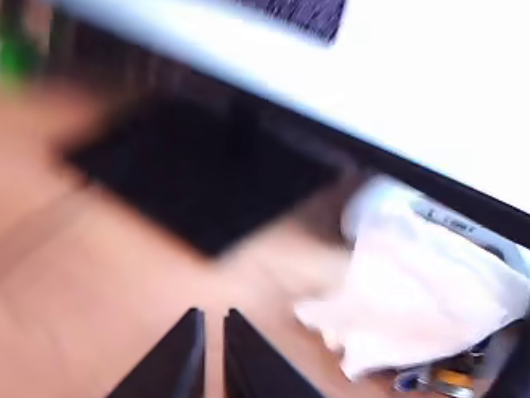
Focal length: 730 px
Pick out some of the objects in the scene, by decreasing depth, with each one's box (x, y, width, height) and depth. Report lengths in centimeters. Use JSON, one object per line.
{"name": "black plastic object", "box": [67, 100, 270, 157], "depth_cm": 59.8}
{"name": "small metal object", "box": [393, 366, 37, 27], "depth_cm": 43.9}

